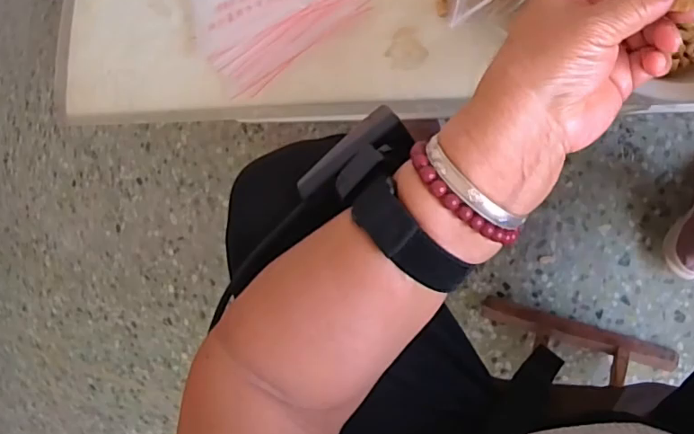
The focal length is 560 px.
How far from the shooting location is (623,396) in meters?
0.463

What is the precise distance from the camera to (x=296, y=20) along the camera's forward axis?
1.352ft

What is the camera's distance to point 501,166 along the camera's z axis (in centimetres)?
24.4

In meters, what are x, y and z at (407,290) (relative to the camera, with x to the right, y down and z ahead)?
(0.029, 0.036, 0.272)

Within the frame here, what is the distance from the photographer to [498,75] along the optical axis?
24.1 centimetres

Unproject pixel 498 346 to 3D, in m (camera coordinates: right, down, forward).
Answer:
(0.224, 0.207, 0.834)

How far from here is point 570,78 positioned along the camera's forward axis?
0.228 metres

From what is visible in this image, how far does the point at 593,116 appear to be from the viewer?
249mm

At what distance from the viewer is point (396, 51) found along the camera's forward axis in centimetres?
40.7

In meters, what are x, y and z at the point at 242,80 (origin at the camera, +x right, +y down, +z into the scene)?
(-0.091, -0.105, 0.445)

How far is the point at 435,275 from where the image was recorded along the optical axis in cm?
27.3

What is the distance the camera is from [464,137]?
9.72 inches
